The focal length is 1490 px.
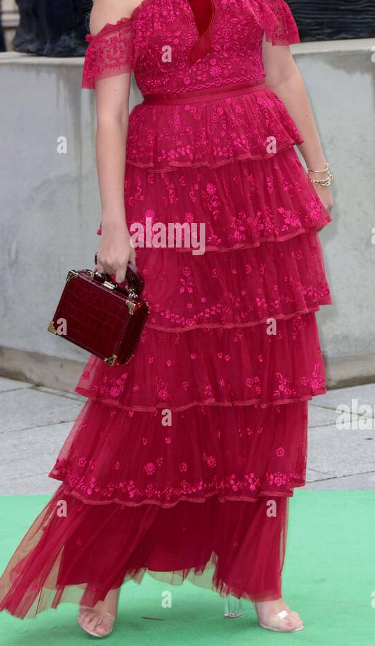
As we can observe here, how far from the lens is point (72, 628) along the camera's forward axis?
3.82 m

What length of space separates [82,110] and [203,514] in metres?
3.07

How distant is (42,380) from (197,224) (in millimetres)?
3388

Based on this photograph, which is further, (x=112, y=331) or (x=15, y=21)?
(x=15, y=21)

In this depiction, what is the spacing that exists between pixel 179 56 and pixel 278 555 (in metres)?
1.25

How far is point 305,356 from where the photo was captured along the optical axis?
364 cm

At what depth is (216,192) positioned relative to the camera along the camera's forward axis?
355 centimetres

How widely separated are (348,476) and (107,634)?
1690mm

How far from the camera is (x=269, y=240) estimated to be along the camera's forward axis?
11.7 feet

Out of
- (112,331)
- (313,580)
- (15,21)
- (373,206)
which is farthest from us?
(15,21)

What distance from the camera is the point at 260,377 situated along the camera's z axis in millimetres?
3602

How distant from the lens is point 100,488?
11.8 feet

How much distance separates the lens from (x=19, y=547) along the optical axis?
12.1 ft

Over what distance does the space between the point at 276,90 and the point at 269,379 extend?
73 cm

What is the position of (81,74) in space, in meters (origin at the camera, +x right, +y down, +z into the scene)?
(-0.45, -1.06, 6.33)

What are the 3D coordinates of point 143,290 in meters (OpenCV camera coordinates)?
(-0.11, -0.08, 3.58)

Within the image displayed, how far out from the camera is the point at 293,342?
3.63 metres

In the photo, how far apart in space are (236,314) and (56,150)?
10.3 feet

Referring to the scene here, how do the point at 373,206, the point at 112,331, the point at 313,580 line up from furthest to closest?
the point at 373,206 → the point at 313,580 → the point at 112,331

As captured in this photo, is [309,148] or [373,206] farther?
[373,206]

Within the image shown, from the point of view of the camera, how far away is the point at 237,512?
3.72 meters

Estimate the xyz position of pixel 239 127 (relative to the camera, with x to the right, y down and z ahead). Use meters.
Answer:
(0.13, -0.47, 3.54)

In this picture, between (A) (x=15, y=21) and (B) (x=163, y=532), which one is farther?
(A) (x=15, y=21)
